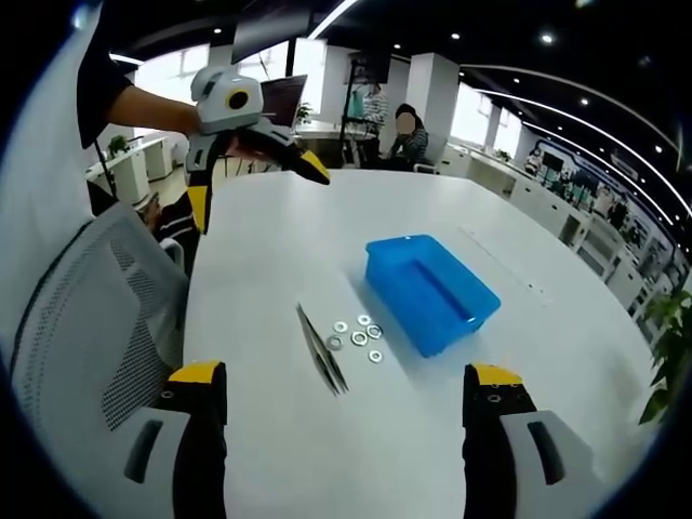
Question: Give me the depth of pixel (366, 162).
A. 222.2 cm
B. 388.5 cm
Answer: A

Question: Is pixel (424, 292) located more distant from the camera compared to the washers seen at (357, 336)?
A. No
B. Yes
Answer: B

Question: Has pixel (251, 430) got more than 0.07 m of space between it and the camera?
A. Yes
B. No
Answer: A

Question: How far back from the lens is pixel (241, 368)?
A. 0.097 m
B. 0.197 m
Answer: B

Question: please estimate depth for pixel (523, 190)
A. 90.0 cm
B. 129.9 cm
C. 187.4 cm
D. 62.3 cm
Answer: C

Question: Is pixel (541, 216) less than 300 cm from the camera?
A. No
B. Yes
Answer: B

